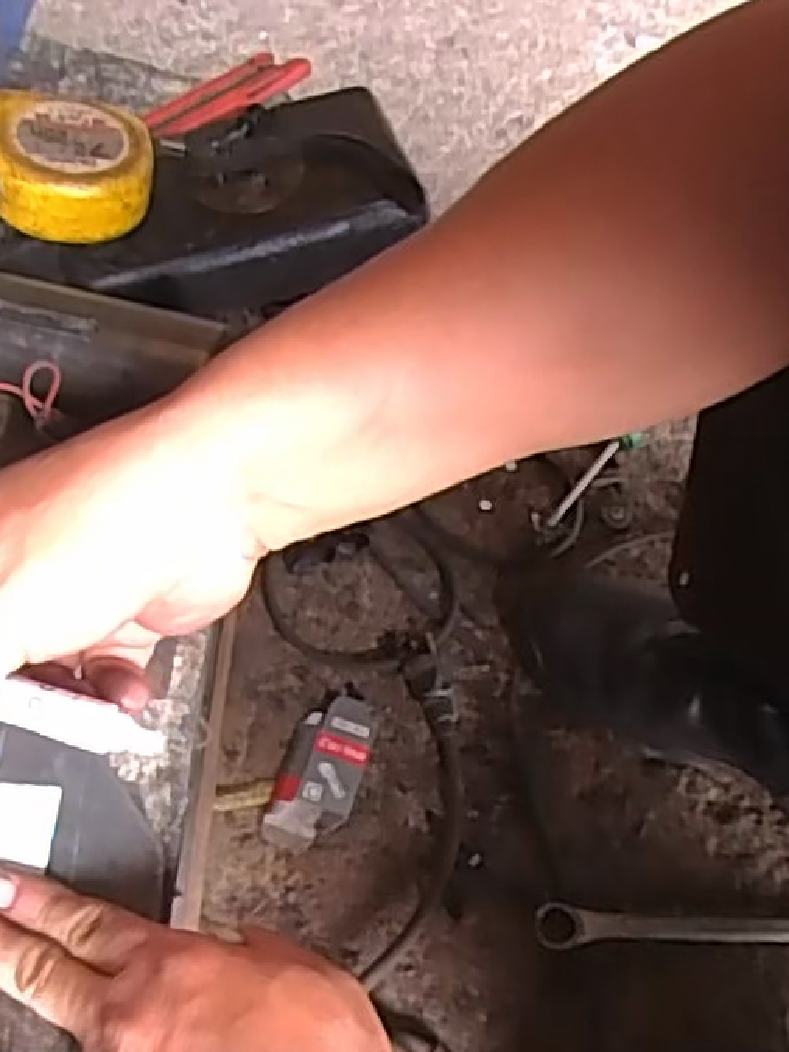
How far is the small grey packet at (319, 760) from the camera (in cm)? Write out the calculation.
Endpoints: (352, 694), (293, 850)
Physical span ≈ 11.4 cm
Apparent span = sqrt((352 - 293)^2 + (850 - 694)^2) = 167 px
Focal length ≈ 1050 px
Distance from the camera = focal length * physical span / apparent span = 1050 * 11.4 / 167 = 71.7 cm
